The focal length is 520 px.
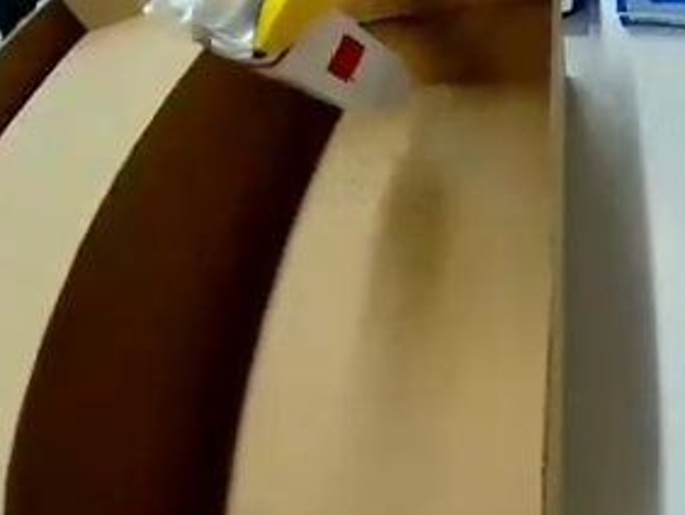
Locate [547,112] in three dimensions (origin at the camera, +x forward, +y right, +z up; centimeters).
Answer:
(22.5, 9.2, 7.2)

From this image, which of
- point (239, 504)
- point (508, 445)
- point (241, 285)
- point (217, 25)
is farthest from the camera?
point (241, 285)

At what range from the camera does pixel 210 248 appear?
0.22 meters

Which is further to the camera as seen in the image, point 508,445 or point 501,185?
point 501,185

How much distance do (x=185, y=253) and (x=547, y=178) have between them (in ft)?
0.50

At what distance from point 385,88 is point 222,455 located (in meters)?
0.16

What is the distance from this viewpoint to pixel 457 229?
205 mm

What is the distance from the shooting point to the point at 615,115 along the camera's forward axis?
218 mm

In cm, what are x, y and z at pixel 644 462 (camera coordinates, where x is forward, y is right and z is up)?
(12.9, 9.2, -6.4)

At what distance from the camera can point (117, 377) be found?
0.17 m

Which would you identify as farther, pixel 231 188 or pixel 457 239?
pixel 231 188

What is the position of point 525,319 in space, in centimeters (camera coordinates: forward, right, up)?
(17.0, 6.4, -2.1)

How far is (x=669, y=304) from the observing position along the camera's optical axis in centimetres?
15.4

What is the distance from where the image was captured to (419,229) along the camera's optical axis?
0.21 metres

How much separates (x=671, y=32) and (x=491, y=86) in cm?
12.5

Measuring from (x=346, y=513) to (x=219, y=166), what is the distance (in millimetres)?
153

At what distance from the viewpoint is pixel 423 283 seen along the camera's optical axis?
0.20m

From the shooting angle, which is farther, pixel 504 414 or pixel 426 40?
pixel 426 40

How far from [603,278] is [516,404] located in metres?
0.06

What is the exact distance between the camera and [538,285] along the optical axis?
17.6 centimetres

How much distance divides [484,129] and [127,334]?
0.18m

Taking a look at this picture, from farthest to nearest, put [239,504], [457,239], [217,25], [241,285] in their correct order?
[241,285] > [457,239] > [239,504] > [217,25]

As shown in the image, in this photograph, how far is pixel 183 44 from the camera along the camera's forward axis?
0.755 ft
